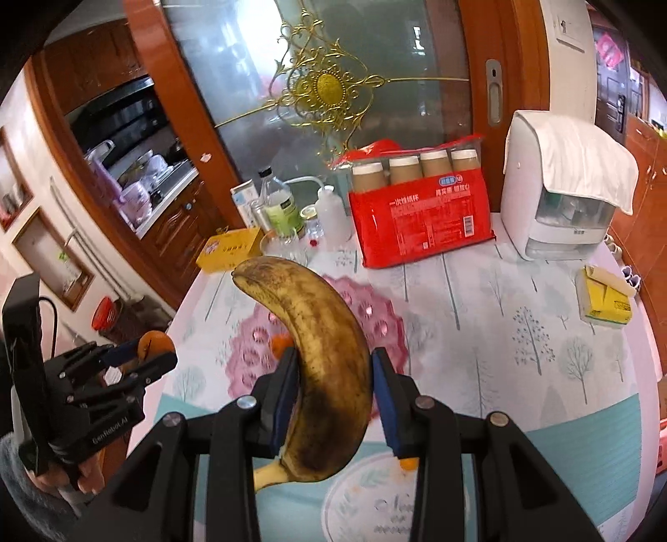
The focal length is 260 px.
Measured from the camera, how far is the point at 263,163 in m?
0.592

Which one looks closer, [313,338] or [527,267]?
[313,338]

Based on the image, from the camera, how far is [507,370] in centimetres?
31.8

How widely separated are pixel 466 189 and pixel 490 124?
0.628 ft

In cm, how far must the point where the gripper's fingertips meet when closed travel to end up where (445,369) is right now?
29.6

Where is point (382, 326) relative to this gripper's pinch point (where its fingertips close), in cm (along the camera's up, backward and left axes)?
(-2.2, -24.6, -7.2)

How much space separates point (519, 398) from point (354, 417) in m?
0.343

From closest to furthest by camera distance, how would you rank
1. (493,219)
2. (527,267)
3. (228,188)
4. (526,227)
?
(526,227) < (527,267) < (493,219) < (228,188)

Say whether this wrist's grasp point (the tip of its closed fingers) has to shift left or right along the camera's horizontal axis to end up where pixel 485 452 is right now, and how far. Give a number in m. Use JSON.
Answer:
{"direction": "right", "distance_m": 0.048}

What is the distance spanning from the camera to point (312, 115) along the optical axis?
476 mm

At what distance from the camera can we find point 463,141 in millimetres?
390

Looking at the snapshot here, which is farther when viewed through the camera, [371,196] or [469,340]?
[371,196]

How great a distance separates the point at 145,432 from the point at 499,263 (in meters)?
0.845

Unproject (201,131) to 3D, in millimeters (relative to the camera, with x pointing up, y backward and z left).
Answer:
(398, -496, 339)

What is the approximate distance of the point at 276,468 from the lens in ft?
0.357

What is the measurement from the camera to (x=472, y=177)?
1.299 feet

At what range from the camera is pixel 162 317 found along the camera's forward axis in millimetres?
1370

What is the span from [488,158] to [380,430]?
22.59 inches

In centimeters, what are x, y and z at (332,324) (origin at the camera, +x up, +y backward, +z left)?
(-1.8, -12.0, 0.1)

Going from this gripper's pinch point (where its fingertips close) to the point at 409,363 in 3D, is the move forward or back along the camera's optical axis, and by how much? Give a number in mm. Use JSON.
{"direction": "forward", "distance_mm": 247}

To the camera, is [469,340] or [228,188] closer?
[469,340]

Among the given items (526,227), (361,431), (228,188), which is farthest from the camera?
(228,188)

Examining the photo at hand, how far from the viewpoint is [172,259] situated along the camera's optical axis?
4.247 feet

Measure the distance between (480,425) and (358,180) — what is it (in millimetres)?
420

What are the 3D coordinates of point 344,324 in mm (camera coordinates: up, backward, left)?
(-18, -123, -5)

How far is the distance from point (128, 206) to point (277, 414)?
1519 mm

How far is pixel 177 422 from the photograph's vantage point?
63mm
